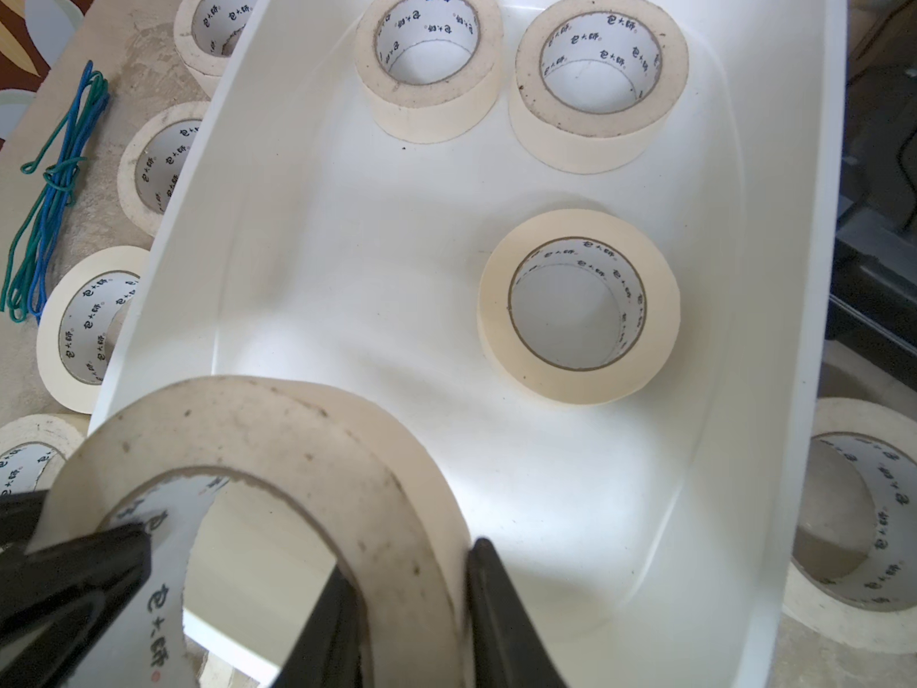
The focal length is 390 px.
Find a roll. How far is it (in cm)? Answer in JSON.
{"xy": [602, 63], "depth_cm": 30.6}
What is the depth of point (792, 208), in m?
0.19
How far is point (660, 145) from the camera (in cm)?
28.6
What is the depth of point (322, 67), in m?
0.30
